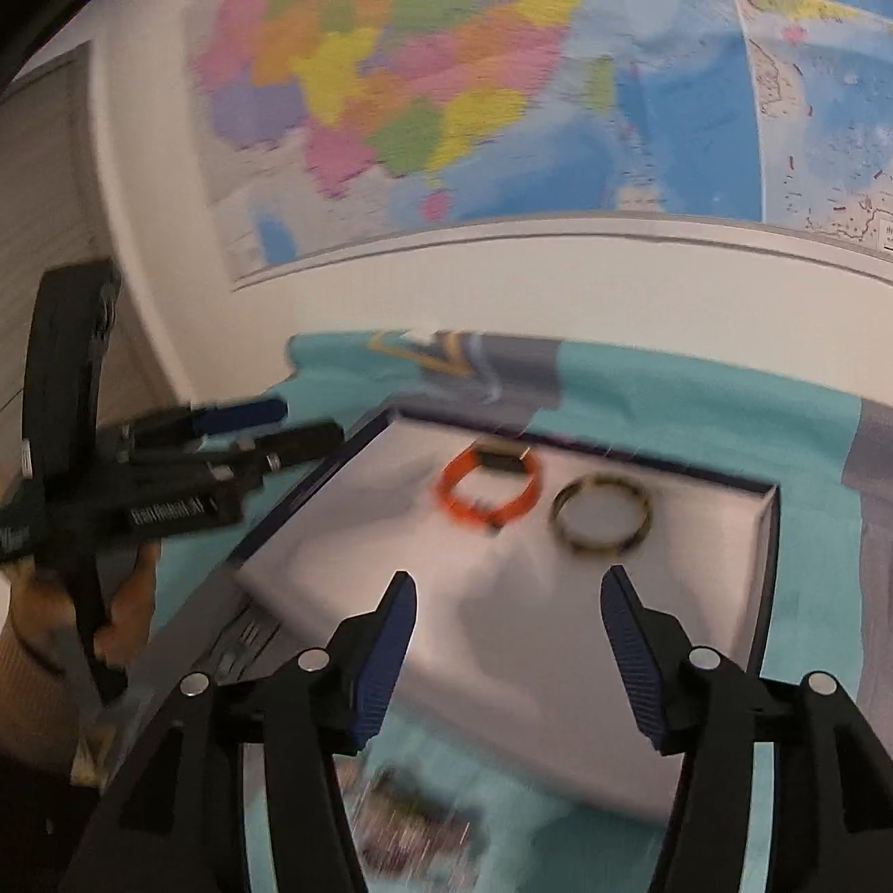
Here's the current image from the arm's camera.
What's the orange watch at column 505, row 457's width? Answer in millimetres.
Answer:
67 mm
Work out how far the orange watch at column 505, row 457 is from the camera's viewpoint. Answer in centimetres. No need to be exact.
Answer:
28 cm
